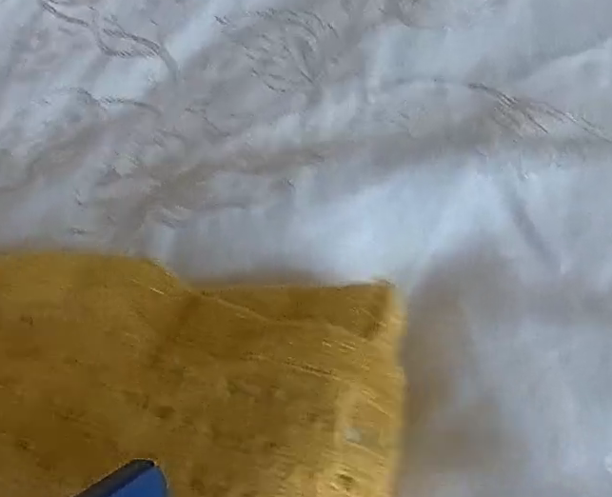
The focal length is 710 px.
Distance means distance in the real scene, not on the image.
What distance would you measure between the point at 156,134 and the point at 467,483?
0.549 ft

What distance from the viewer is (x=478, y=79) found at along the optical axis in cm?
23.7

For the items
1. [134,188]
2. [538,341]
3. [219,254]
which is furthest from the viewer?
[134,188]

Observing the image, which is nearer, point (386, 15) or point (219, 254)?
point (219, 254)

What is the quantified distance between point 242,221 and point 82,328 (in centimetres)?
6.0

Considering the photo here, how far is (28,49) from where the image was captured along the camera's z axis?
0.315 metres

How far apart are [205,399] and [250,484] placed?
0.088 ft

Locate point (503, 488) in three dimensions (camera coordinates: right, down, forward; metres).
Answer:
(0.047, 0.058, 0.161)

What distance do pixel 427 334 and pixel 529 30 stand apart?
0.129 metres

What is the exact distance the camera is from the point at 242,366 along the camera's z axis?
0.566ft

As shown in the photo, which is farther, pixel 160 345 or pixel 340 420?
pixel 160 345

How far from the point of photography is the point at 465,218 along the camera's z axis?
20.7cm

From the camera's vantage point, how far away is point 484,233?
8.00 inches

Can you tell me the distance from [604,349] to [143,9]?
245mm

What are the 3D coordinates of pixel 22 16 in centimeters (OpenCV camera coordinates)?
(-14.8, -12.0, 33.2)

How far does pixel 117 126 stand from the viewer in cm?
26.8

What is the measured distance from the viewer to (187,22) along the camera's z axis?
0.293 metres

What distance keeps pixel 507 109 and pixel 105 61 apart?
17.1 cm

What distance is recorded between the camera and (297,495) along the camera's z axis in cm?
14.8

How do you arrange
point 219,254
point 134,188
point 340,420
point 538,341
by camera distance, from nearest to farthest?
point 340,420 → point 538,341 → point 219,254 → point 134,188

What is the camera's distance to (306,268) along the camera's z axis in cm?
20.8

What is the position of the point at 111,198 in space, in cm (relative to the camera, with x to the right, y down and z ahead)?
(-6.9, -1.8, 24.6)

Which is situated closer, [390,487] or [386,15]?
[390,487]
